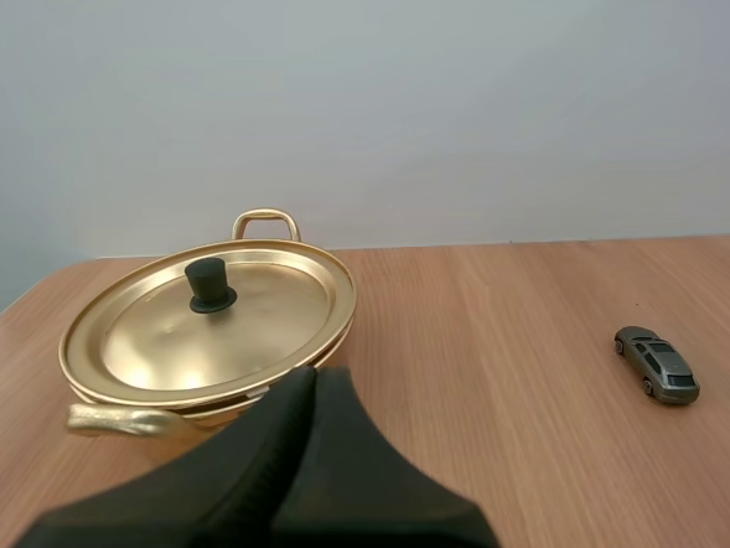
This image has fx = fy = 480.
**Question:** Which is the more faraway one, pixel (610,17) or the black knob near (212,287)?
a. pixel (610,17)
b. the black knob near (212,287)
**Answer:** a.

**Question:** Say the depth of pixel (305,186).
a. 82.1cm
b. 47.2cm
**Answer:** b.

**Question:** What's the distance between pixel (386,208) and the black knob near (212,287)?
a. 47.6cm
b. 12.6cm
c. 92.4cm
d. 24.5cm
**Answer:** d.

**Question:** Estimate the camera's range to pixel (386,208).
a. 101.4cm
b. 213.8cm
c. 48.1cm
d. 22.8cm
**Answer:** c.

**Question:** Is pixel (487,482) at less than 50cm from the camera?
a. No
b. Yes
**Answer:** b.

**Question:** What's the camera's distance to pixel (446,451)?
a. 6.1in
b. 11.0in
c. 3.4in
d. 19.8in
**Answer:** b.

